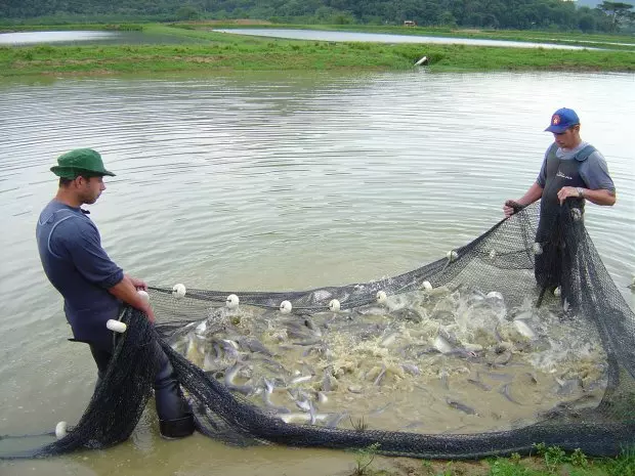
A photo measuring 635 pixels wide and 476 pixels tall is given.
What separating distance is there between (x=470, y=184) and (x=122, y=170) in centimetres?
854

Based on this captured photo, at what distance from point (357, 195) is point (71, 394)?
807 cm

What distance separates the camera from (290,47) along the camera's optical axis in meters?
46.2

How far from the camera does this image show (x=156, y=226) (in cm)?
1088

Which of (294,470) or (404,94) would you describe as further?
(404,94)

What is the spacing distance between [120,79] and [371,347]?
3023cm

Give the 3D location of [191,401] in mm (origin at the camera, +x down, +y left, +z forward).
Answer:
(1572, 1213, 5547)

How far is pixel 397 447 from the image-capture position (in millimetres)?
4902

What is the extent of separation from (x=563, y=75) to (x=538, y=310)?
3621 centimetres

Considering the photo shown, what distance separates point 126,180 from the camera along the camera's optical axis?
13609 mm

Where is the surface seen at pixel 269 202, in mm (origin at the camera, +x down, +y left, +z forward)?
(-766, 1017, 12352)

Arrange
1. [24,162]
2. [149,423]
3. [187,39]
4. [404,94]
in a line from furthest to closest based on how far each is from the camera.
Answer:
[187,39] → [404,94] → [24,162] → [149,423]

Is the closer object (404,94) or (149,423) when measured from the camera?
(149,423)

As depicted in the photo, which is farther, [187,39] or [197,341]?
[187,39]

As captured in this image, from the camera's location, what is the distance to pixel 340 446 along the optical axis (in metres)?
5.04

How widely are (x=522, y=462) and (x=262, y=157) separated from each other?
1235 cm

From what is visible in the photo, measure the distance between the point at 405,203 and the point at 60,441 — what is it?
28.7ft

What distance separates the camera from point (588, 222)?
1120cm

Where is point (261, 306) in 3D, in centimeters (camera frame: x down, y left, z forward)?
(80, 65, 677)

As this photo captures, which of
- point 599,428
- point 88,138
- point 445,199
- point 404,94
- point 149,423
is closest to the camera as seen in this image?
point 599,428

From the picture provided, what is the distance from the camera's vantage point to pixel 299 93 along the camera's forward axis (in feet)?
92.0

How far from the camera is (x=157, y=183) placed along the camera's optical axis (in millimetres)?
13477

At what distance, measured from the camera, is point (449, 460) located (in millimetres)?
4879
